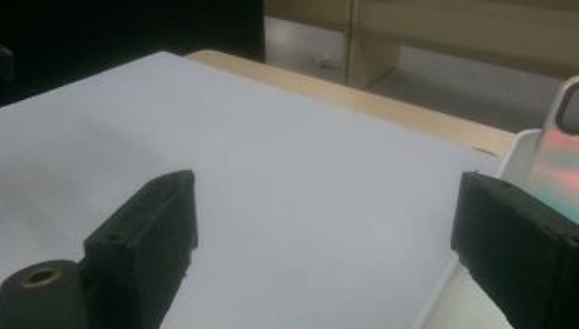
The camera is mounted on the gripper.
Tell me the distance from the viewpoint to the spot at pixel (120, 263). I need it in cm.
6.4cm
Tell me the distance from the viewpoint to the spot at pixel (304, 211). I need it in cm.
31.6cm
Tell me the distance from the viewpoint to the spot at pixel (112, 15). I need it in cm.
120.5cm
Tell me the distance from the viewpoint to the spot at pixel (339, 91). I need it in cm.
55.5cm
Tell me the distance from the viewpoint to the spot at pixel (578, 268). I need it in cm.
6.5cm
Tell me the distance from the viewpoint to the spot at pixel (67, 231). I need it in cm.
30.3cm
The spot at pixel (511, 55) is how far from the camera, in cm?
141.2cm
